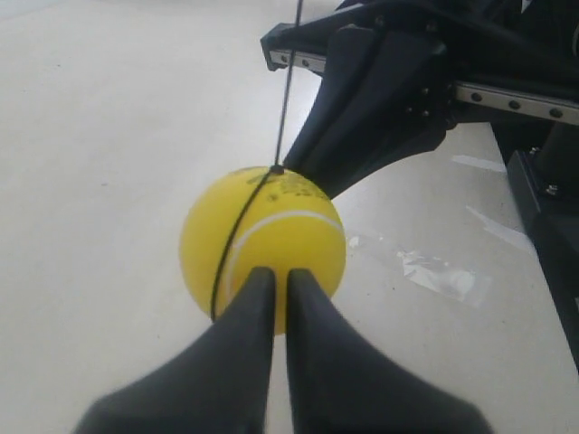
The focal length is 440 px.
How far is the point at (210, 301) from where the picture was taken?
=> 5.1 in
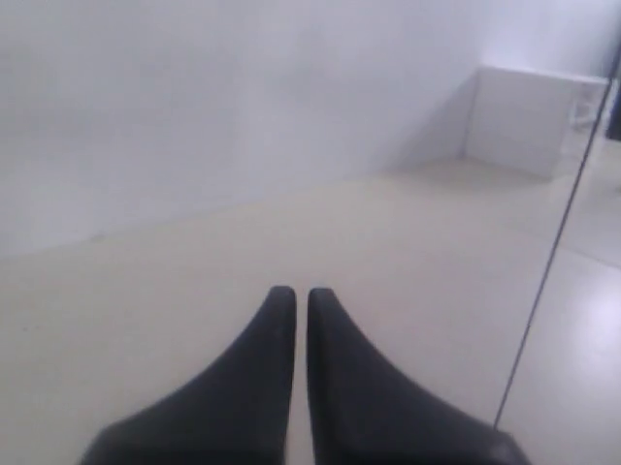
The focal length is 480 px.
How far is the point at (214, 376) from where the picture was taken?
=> 3.0 in
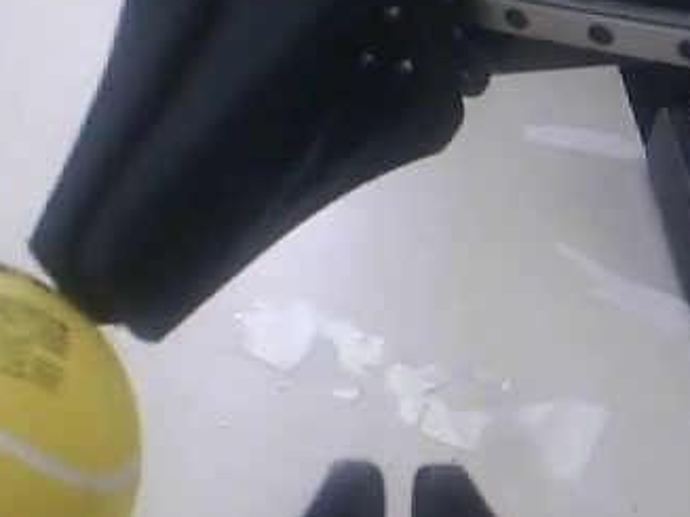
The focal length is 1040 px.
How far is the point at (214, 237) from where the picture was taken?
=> 6.2 in
